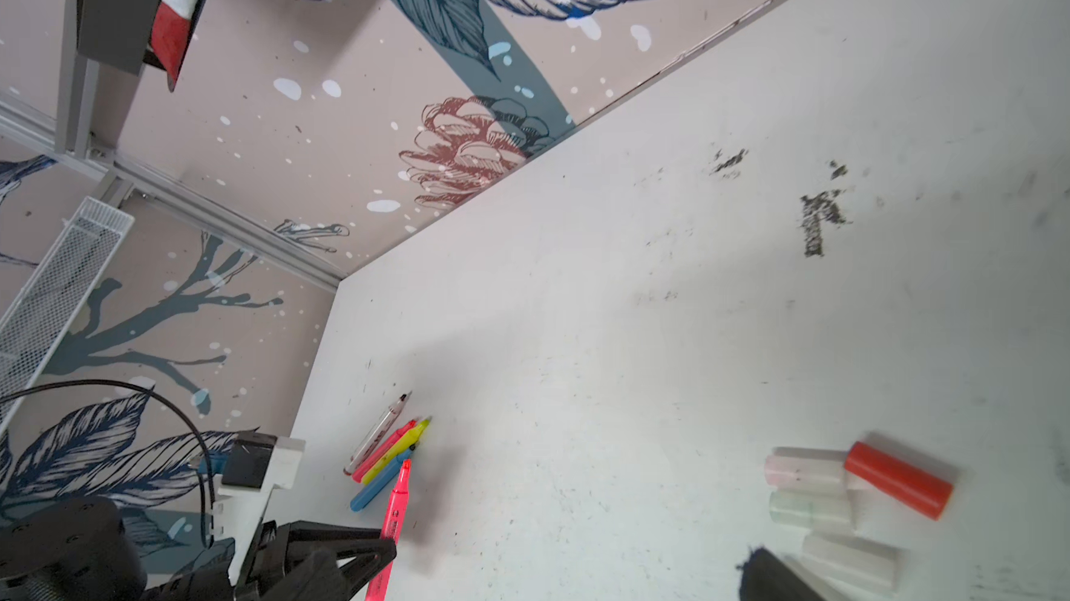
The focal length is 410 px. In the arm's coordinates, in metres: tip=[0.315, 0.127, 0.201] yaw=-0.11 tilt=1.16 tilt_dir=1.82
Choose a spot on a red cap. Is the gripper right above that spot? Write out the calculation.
Red cap: at (920, 490)
Where the gripper would land: (756, 591)
Error right in the image ≈ 0.084 m
Error up in the image ≈ 0.034 m
Image right, in the arm's axes = (cos(yaw), sin(yaw)) = (cos(-0.11), sin(-0.11)) = (0.994, -0.110)
Image up, in the arm's axes = (-sin(yaw), cos(yaw)) = (0.110, 0.994)
Move = error right × image right + error up × image up = 0.084 × (0.994, -0.110) + 0.034 × (0.110, 0.994) = (0.087, 0.025) m
New position = tip + move = (0.315, 0.127) + (0.087, 0.025) = (0.402, 0.152) m
Length of the move = √(0.087² + 0.025²) = 0.091 m
Lined up (within 0.02 m)? 0.091 ≥ 0.02, so no
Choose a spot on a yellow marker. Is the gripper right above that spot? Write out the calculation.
Yellow marker: at (412, 435)
Where the gripper would land: (756, 591)
Error right in the image ≈ -0.326 m
Error up in the image ≈ 0.153 m
Image right, in the arm's axes = (cos(yaw), sin(yaw)) = (cos(-0.11), sin(-0.11)) = (0.994, -0.110)
Image up, in the arm's axes = (-sin(yaw), cos(yaw)) = (0.110, 0.994)
Move = error right × image right + error up × image up = -0.326 × (0.994, -0.110) + 0.153 × (0.110, 0.994) = (-0.307, 0.188) m
New position = tip + move = (0.315, 0.127) + (-0.307, 0.188) = (0.008, 0.315) m
Length of the move = √((-0.307)² + 0.188²) = 0.360 m
Lined up (within 0.02 m)? 0.360 ≥ 0.02, so no
